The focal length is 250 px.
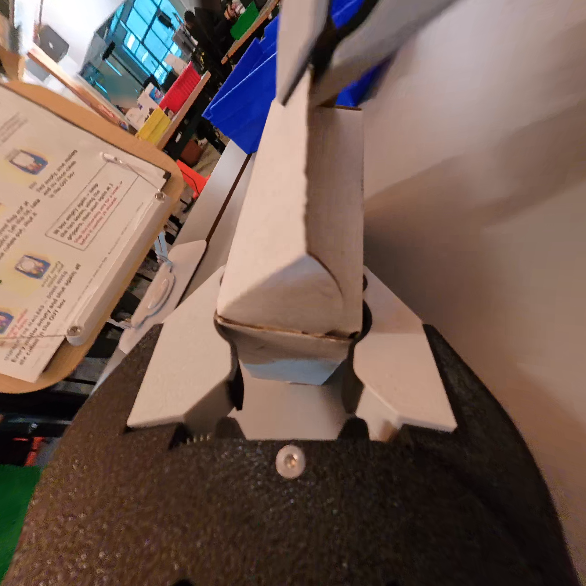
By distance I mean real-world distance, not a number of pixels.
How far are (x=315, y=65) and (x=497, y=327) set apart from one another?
0.146m

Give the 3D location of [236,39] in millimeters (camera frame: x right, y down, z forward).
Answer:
(-607, -2736, 2651)

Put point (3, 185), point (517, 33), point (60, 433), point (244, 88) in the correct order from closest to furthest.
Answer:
point (517, 33) < point (3, 185) < point (244, 88) < point (60, 433)

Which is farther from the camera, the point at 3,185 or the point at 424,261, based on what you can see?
the point at 3,185

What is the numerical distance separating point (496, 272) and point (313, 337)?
12.5 cm

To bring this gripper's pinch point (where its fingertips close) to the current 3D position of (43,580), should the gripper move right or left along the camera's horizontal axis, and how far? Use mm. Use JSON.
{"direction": "left", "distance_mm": 39}

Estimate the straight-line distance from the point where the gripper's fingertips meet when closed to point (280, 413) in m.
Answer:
0.111

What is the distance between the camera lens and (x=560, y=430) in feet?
0.331

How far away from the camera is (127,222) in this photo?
1.038 feet

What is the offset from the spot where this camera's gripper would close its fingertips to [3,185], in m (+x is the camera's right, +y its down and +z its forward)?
(-0.327, -0.107, 0.125)

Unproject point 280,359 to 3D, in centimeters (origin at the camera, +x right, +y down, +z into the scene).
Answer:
(-0.6, 3.0, 11.1)

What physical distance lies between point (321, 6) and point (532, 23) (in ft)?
0.903

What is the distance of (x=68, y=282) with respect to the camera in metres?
0.280

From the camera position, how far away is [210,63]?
2.967 m

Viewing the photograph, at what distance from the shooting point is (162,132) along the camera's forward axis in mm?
1663

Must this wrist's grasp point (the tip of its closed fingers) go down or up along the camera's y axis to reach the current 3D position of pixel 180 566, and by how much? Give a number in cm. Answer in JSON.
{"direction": "down", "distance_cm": 5.7}

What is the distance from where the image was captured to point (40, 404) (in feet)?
1.818

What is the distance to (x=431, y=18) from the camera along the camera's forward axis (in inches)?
3.14

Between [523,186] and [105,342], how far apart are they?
206.3 cm

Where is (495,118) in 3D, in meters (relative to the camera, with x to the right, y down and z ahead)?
(0.155, -0.134, 0.188)

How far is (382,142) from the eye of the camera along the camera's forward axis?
260 mm

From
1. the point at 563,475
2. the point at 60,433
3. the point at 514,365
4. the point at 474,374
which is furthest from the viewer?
the point at 60,433

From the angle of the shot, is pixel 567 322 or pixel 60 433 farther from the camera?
pixel 60 433

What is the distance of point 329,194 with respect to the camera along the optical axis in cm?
9.8

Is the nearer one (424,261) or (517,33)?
(424,261)

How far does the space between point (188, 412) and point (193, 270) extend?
0.375 meters

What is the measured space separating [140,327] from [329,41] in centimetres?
47.5
